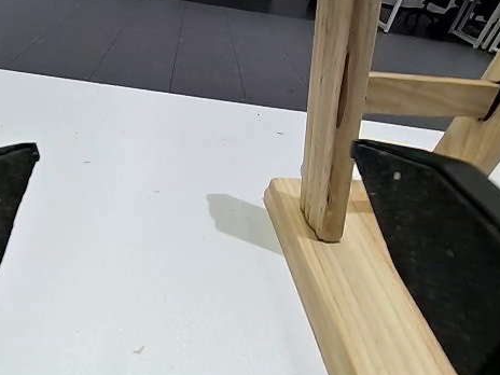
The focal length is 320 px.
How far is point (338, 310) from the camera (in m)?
0.205
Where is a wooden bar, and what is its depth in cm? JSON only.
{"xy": [393, 93], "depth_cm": 22.4}
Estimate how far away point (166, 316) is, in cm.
20.9
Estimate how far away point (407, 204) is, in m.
0.074
